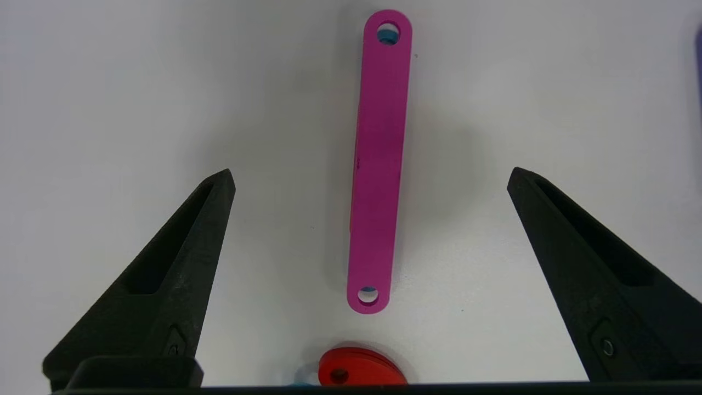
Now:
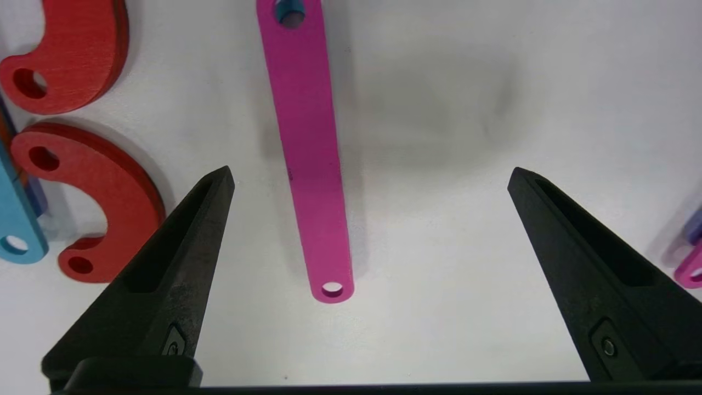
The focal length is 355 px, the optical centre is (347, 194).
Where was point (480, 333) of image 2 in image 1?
out of view
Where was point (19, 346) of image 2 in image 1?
out of view
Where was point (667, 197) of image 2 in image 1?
out of view
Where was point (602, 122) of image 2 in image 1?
out of view
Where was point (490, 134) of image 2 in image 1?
out of view
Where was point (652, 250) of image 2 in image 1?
out of view
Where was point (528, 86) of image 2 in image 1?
out of view
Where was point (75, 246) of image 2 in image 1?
out of view
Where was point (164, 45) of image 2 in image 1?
out of view
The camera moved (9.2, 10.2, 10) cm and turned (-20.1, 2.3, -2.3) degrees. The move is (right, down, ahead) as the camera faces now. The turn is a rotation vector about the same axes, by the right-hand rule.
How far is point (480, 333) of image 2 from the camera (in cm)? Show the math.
Match in image 1: out of view, so can't triangulate
Depth by eye ≈ 19.6 cm
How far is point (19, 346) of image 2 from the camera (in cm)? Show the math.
Match in image 1: out of view, so can't triangulate
Depth by eye ≈ 18.4 cm
